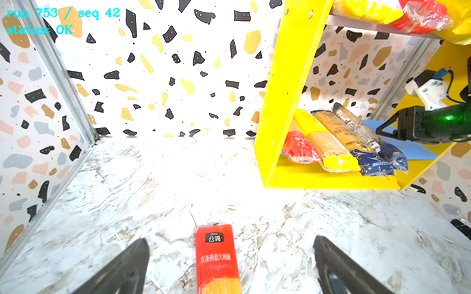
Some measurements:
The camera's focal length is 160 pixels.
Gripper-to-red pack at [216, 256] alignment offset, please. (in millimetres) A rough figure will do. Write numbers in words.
Left by thirty millimetres, down by two hundred thirty-three millimetres

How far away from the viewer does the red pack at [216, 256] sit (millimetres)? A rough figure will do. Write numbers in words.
Three hundred thirty-four millimetres

